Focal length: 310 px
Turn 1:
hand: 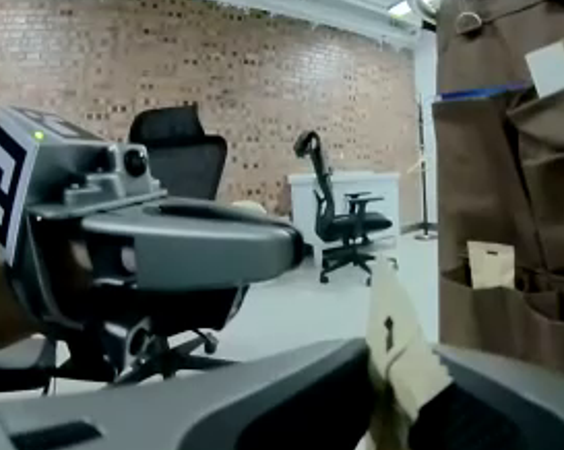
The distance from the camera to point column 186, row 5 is 2.5 m.
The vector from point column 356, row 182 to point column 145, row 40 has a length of 2.2 m.
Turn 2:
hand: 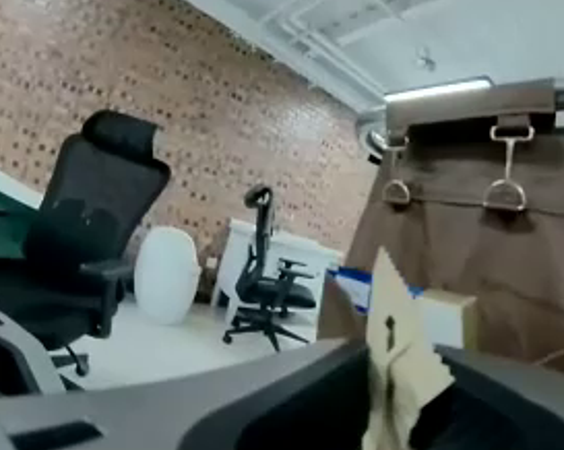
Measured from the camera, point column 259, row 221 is 2.2 m away.
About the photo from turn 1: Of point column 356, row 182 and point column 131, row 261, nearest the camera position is point column 131, row 261.
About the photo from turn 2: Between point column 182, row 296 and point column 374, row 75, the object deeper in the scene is point column 374, row 75.
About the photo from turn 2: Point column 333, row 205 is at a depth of 3.4 m.
